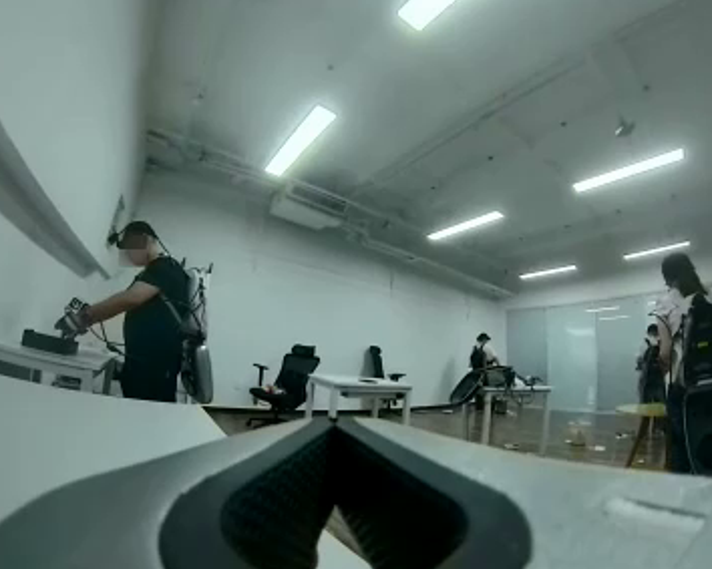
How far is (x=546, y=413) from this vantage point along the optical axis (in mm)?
2818

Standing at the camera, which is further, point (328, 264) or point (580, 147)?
point (328, 264)

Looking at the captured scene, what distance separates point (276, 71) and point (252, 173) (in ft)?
4.829

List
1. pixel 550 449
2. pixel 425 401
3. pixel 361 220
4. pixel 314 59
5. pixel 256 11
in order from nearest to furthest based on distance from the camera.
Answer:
pixel 256 11, pixel 314 59, pixel 550 449, pixel 361 220, pixel 425 401

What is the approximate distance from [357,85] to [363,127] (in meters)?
0.589

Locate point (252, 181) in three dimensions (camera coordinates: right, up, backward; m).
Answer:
(-1.414, 1.415, -3.875)

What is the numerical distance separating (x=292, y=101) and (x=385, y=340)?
149.25 inches

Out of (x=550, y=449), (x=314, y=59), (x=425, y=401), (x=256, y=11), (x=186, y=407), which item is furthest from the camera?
(x=425, y=401)

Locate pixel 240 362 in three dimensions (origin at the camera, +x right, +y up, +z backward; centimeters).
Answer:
(-144.4, -100.6, -360.7)

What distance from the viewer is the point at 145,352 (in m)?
1.340

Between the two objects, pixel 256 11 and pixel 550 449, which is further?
pixel 550 449

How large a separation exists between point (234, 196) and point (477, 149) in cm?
326.8

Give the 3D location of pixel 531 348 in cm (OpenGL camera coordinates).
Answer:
(379.2, -140.0, -609.3)

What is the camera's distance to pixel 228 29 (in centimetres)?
181.2

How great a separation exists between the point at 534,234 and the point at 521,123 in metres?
3.338

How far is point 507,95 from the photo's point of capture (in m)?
2.373

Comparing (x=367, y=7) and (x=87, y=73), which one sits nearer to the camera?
(x=87, y=73)

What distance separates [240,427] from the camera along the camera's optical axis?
9.494ft

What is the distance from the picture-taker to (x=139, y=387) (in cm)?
132.5

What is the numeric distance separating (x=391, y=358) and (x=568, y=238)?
425.4 centimetres

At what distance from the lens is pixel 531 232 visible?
5516 millimetres

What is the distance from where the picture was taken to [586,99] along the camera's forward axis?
2.411m

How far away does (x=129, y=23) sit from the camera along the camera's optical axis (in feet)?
3.696
